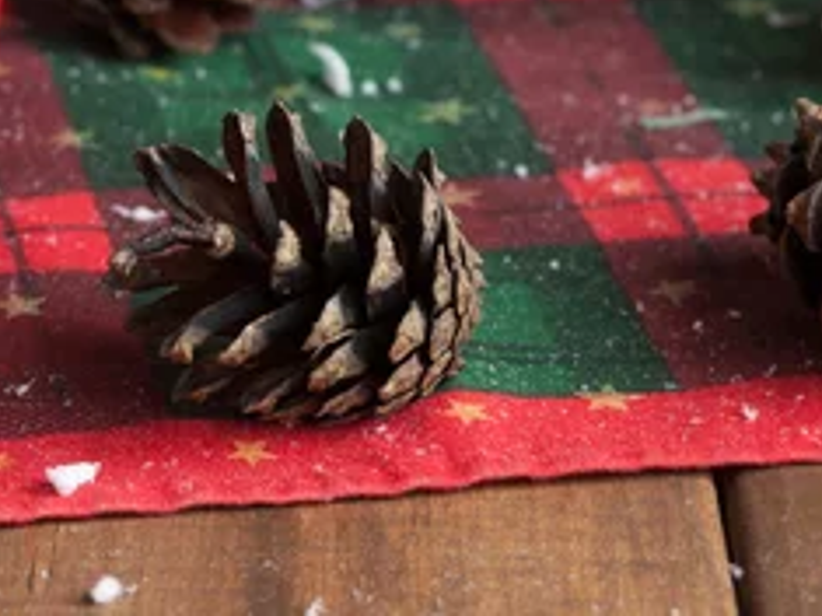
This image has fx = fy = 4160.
how wide the pine cone at (302, 274) is (centimetres)?
Answer:
4.6
What depth does the camera see the pine cone at (302, 274) at (centimetres)?
Answer:
61.9
